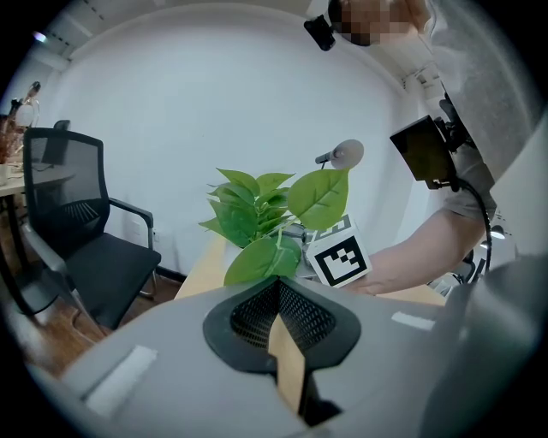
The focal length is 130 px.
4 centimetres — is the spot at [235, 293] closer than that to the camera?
no
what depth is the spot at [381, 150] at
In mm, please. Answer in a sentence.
The spot at [381, 150] is at a depth of 914 millimetres.
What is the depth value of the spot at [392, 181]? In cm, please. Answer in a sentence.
In camera coordinates, the spot at [392, 181] has a depth of 98.6 centimetres.
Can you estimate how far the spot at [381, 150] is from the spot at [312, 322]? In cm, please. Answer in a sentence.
The vector from the spot at [312, 322] to the spot at [381, 150] has a length of 144.7 centimetres.
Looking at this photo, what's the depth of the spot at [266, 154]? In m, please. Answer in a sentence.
The spot at [266, 154] sits 0.776 metres from the camera.
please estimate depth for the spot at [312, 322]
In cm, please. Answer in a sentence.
The spot at [312, 322] is at a depth of 6.8 centimetres.
